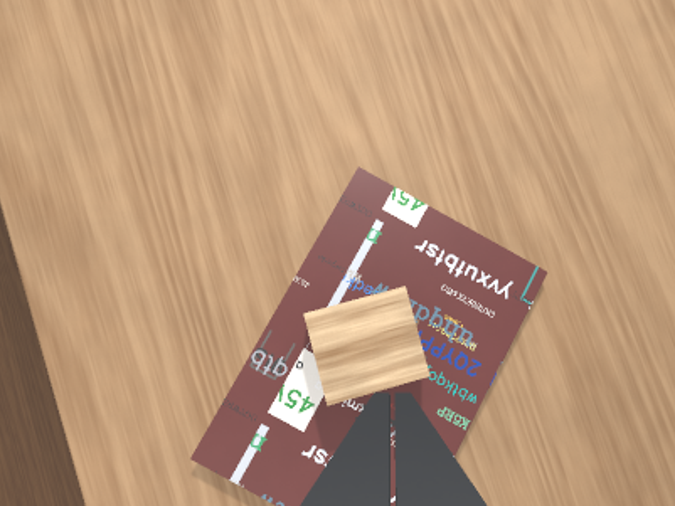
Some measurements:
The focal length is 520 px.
Please report the distance between the lens and the block located at 366,345.
Answer: 31.7 cm
The surface at 2,399 and the book located at 350,261: distance?
Answer: 94.8 cm
Find the depth of the surface at 574,79.
Answer: 38.9 cm
Judging by depth only, is the book located at 350,261 nearer to the viewer than the surface at 2,399? Reply YES or NO.
Answer: YES
